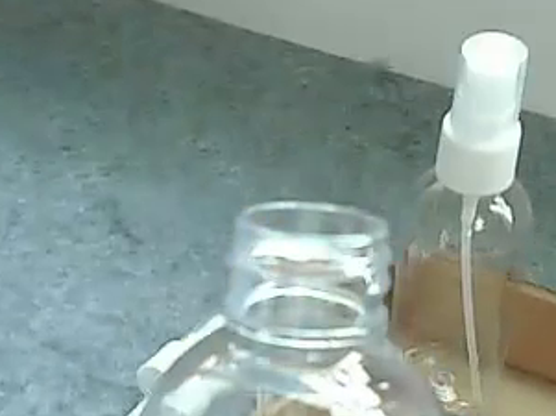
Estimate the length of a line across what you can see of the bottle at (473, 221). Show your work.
Real size ≈ 3.6 cm
Edges: (419, 210), (529, 234)
Size in the image = √((529 − 419)² + (234 − 210)²) = 113 px
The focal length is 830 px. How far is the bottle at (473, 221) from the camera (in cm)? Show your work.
Distance from the camera = focal length × real size ÷ size in the image = 830 × 3.6 ÷ 113 = 26.4 cm
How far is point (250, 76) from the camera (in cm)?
48.1
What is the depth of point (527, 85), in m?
0.451
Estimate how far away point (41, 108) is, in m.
0.457
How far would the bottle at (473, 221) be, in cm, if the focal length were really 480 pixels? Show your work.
Distance from the camera = focal length × real size ÷ size in the image = 480 × 3.6 ÷ 113 = 15.3 cm
